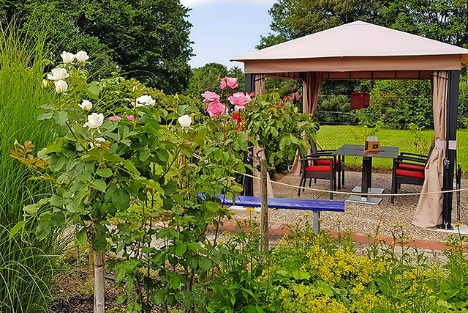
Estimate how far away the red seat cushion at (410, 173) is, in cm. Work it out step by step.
Edge pixels: (396, 172), (424, 175)
Real size: about 37.6 cm
Size in the image = sqrt((424 - 396)^2 + (175 - 172)^2) = 28 px
Focal length: about 420 px
Distance = focal length * real size / size in the image = 420 * 37.6 / 28 = 564.0 cm
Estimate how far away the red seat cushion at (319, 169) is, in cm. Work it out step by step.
Edge pixels: (305, 168), (330, 168)
Real size: about 35.3 cm
Size in the image = 330 - 305 = 25 px
Distance = focal length * real size / size in the image = 420 * 35.3 / 25 = 593.0 cm
